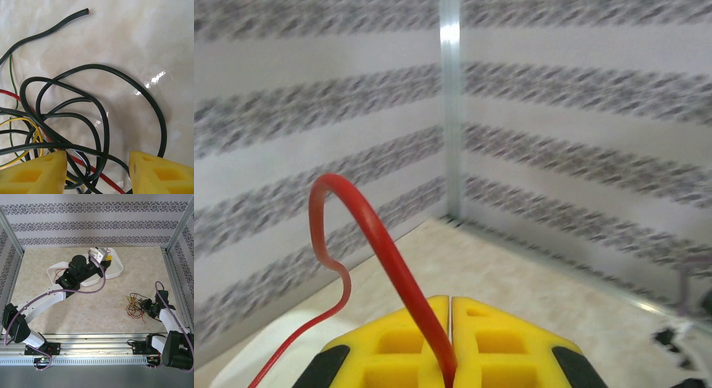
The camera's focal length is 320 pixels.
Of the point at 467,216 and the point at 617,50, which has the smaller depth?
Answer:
the point at 617,50
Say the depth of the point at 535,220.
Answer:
73.5 cm
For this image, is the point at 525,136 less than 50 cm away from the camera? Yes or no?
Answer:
no
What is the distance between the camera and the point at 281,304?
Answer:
55.6 cm
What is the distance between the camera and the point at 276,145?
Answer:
48.0 cm
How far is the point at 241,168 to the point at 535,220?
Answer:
57.9 cm
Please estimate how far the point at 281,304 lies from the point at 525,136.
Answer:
56.6 cm
